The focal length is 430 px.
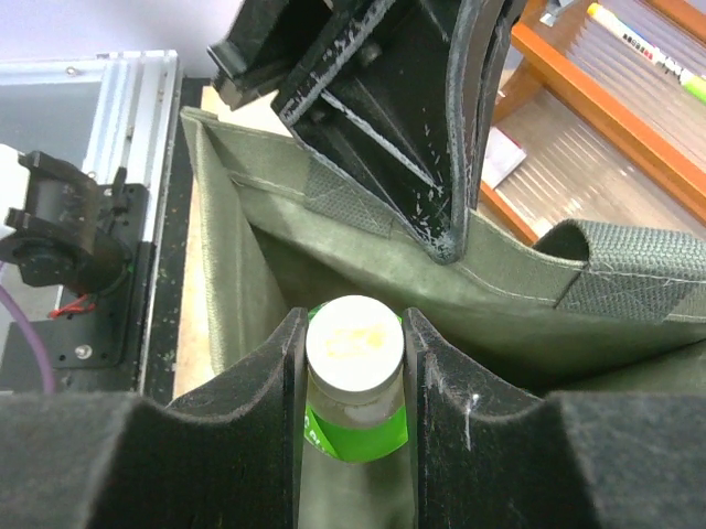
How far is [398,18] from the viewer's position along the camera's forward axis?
0.362ft

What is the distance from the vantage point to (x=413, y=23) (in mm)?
112

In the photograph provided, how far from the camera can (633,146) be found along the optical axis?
1.055 ft

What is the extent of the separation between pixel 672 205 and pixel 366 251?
1.432 feet

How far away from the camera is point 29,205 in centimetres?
30.5

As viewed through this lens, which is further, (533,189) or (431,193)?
(533,189)

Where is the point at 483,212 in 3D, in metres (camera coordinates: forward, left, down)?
(0.474, -0.135, -0.064)

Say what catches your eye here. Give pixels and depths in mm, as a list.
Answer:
- bottle (355, 435): 157 mm

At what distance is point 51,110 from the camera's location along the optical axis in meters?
0.524

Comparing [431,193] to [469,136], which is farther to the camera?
[431,193]

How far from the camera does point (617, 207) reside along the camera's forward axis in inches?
18.48

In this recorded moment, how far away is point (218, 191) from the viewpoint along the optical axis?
166mm

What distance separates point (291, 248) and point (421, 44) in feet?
0.390

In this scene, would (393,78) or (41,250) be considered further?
(41,250)

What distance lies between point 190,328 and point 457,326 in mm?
306

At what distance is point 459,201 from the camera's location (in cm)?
14.6

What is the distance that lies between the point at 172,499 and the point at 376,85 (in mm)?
119

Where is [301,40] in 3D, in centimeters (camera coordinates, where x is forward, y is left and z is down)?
(12.8, 1.7, -6.9)
